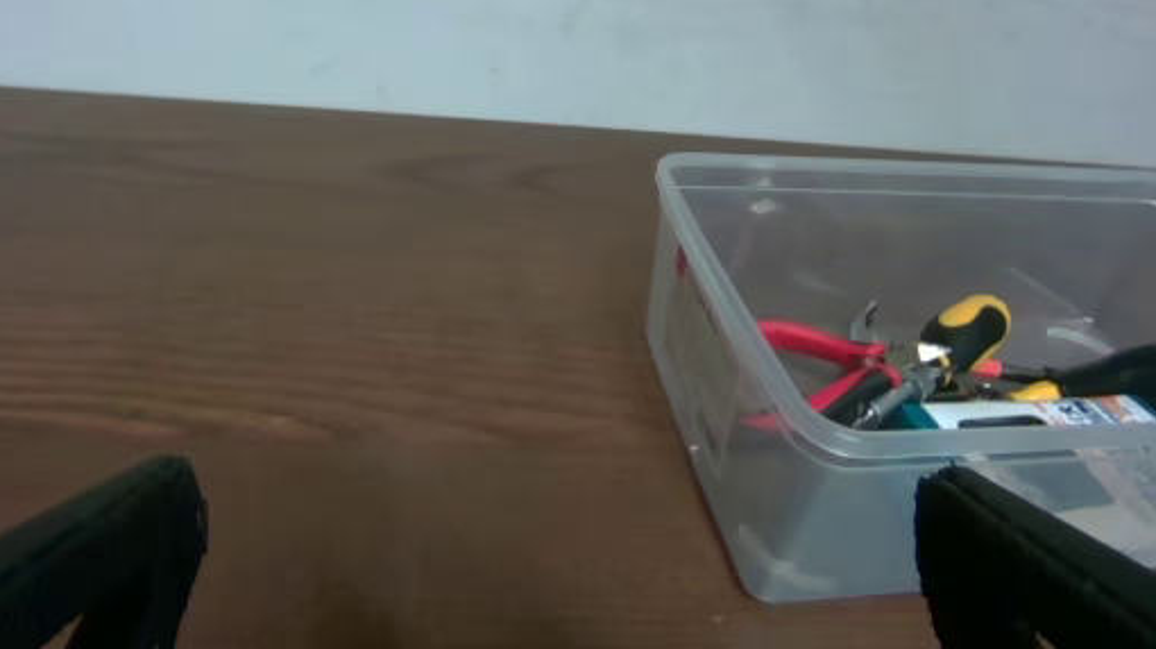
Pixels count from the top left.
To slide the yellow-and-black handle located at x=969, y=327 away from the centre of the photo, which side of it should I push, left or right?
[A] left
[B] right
[A] left
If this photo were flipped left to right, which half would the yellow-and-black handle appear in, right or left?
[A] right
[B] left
[B] left
